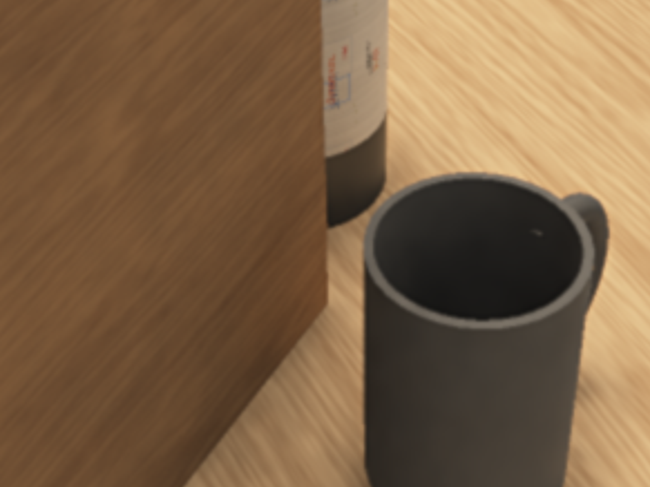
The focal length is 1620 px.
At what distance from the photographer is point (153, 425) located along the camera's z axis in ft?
1.774

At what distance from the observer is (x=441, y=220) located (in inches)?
21.80

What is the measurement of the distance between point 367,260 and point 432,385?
4.4 centimetres

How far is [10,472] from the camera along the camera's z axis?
466mm

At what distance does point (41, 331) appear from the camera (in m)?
0.454

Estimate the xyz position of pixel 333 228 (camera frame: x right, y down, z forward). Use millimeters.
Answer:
(4, -6, 681)

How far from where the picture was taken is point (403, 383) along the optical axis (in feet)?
1.718

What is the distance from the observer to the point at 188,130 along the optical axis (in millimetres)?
493

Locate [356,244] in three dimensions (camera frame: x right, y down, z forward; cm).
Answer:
(1.3, 0.0, 67.4)

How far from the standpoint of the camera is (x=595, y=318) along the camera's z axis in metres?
0.642

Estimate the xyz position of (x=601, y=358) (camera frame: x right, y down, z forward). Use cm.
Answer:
(10.3, 4.3, 62.7)

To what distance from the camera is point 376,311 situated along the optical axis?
51.6cm

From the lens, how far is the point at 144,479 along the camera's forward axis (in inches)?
21.61
